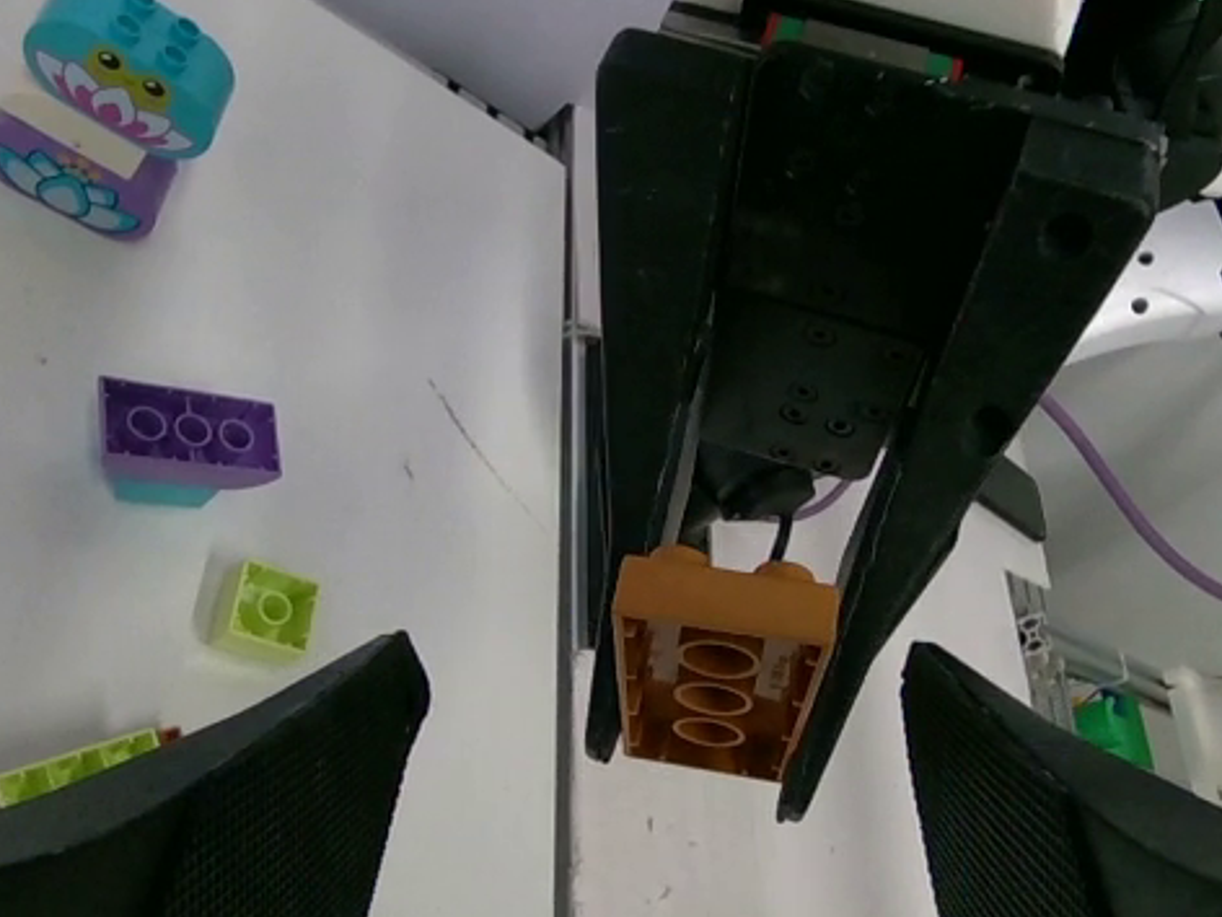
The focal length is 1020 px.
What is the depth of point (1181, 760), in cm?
104.0
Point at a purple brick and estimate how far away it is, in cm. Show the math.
Pixel: (190, 439)
Edge pixels: (182, 485), (196, 392)
Size in the image = √((196 − 182)² + (485 − 392)²) = 94 px
Actual size ≈ 3.5 cm
Depth = focal length × actual size ÷ size in the image = 1020 × 3.5 ÷ 94 = 38.0 cm
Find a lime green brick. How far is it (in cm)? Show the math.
Pixel: (265, 610)
Edge pixels: (218, 601), (311, 624)
Size in the image = √((311 − 218)² + (624 − 601)²) = 96 px
Actual size ≈ 3.5 cm
Depth = focal length × actual size ÷ size in the image = 1020 × 3.5 ÷ 96 = 37.2 cm
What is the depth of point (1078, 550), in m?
1.613
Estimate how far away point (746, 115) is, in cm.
14.8
